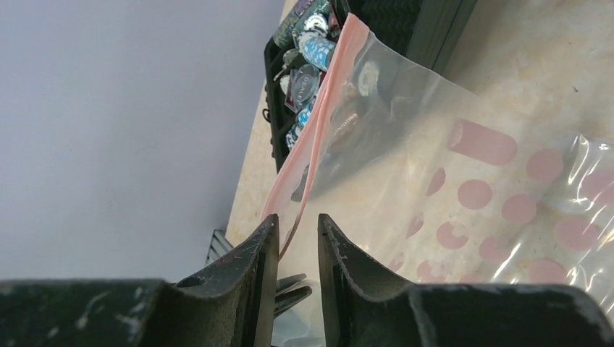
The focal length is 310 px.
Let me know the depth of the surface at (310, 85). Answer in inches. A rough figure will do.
18
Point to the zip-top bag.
(449, 196)
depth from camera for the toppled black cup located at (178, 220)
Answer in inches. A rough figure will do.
Can't see any toppled black cup
